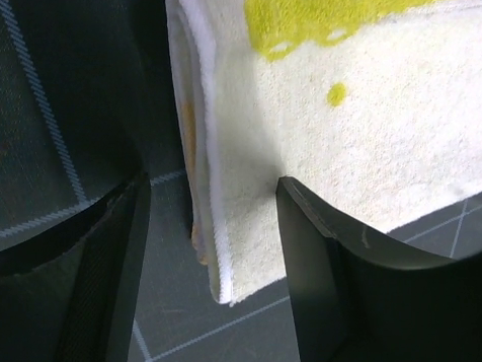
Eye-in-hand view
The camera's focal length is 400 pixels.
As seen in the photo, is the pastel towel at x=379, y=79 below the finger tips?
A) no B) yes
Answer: A
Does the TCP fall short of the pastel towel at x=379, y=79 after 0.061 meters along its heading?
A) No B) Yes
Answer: A
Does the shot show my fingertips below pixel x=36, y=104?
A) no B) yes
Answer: B
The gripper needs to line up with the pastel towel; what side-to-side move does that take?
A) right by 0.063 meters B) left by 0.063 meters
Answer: A
